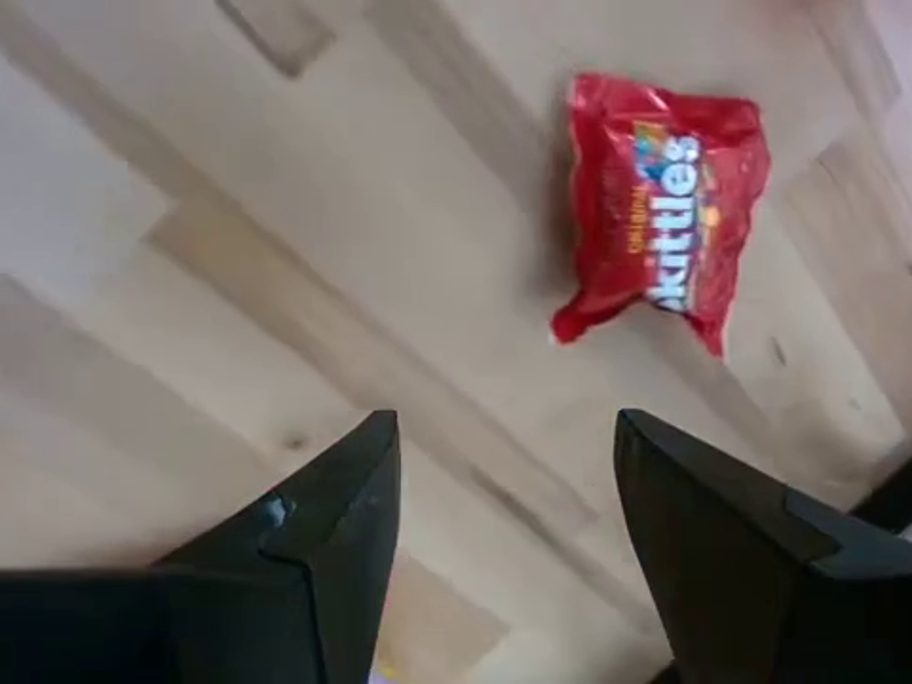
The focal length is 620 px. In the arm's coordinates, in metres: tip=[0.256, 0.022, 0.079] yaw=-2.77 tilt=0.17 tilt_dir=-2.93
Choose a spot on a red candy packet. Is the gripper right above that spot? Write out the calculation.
Red candy packet: at (669, 173)
Spot straight below the gripper: (452, 290)
Error right in the picture ≈ 0.063 m
Error up in the picture ≈ 0.035 m
Picture right, in the arm's axes = (cos(yaw), sin(yaw)) = (cos(-2.77), sin(-2.77)) = (-0.932, -0.363)
Picture up, in the arm's axes = (-sin(yaw), cos(yaw)) = (0.363, -0.932)
Move = error right * picture right + error up * picture up = 0.063 * (-0.932, -0.363) + 0.035 * (0.363, -0.932) = (-0.046, -0.055) m
New position = tip + move = (0.256, 0.022) + (-0.046, -0.055) = (0.210, -0.033) m
Length of the move = sqrt((-0.046)^2 + (-0.055)^2) = 0.072 m
Lined up (within 0.02 m)? 0.072 >= 0.02, so no
